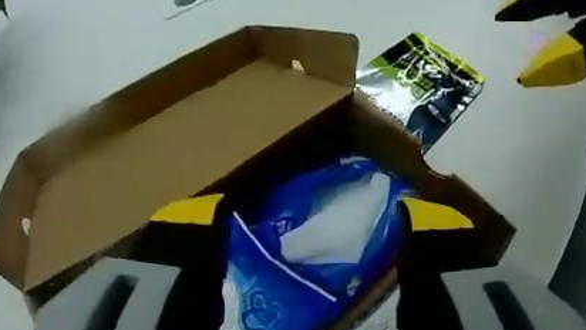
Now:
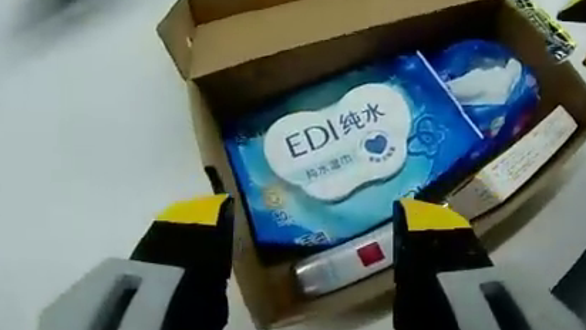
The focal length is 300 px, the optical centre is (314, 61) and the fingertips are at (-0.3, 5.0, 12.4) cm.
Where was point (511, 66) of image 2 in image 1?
[374, 187]
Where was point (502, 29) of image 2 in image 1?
[360, 132]
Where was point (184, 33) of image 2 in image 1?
[18, 214]
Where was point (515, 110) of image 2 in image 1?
[378, 258]
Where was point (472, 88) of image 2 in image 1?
[316, 244]
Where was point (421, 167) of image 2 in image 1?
out of view
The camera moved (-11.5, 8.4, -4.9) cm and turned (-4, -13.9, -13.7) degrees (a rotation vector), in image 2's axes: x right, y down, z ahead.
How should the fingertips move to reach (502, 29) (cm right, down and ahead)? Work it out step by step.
Match in image 1: (360, 132)
Lens distortion: too large to triangulate
Estimated depth: about 25.7 cm
Right of the camera: about 18.9 cm
Down from the camera: about -3.3 cm
From the fingertips = (right, down, depth) - fingertips = (18.9, -3.3, 25.7) - (-0.3, 5.0, 12.4) = (19.2, -8.3, 13.3) cm
Would closing now pinch that exact spot? no
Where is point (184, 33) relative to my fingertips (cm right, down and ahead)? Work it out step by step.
Match in image 1: (18, 214)
Lens distortion: too large to triangulate
Estimated depth: about 23.3 cm
Right of the camera: about -10.9 cm
Down from the camera: about -2.4 cm
From the fingertips = (right, down, depth) - fingertips = (-10.9, -2.4, 23.3) - (-0.3, 5.0, 12.4) = (-10.6, -7.4, 10.9) cm
Would closing now pinch that exact spot? no
